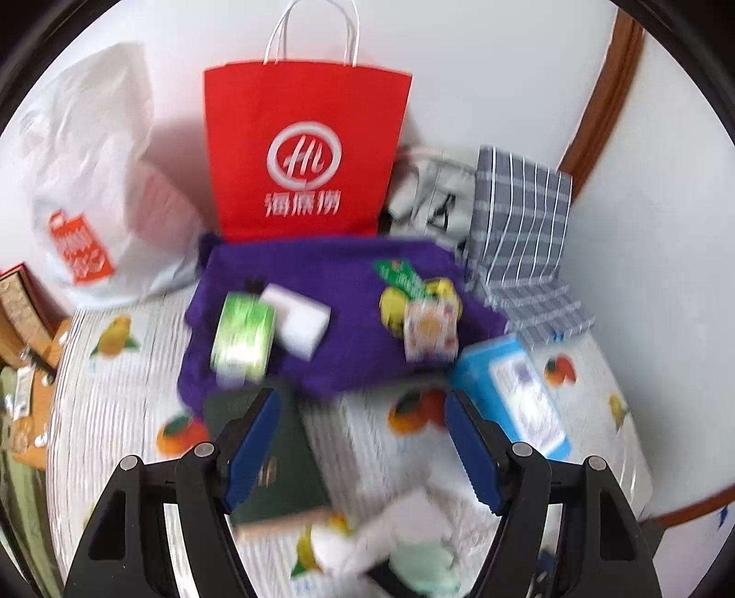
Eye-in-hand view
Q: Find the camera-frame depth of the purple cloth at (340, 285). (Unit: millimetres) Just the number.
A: 371
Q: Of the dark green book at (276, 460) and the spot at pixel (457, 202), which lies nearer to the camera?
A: dark green book at (276, 460)
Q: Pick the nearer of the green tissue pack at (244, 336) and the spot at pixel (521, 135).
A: green tissue pack at (244, 336)
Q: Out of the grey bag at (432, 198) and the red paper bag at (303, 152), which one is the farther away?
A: grey bag
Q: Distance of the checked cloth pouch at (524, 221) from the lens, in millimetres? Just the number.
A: 371
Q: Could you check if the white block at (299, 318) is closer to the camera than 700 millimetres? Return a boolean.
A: true
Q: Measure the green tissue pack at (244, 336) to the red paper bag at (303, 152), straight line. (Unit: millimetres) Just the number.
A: 213
